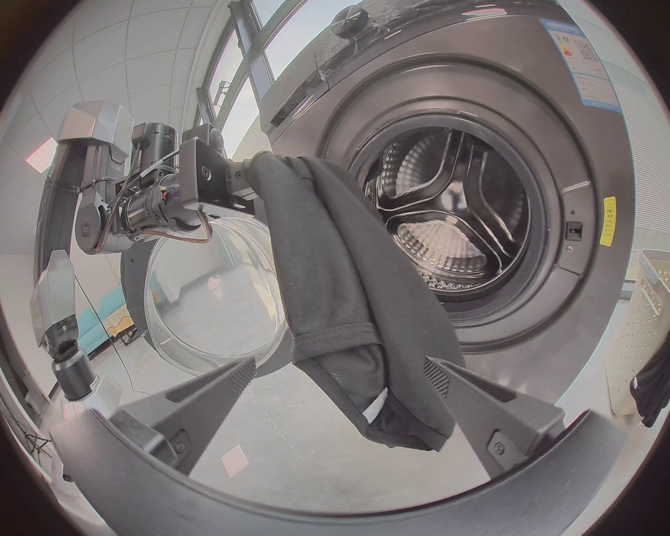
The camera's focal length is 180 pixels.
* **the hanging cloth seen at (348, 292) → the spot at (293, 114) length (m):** 0.355
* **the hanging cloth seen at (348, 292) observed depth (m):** 0.122
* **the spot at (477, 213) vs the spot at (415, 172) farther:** spot at (415, 172)
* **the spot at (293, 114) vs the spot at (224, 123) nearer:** spot at (293, 114)
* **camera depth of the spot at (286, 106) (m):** 0.267
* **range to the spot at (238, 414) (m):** 0.507
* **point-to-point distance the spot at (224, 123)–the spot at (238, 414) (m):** 2.812
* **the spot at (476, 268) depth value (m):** 0.458
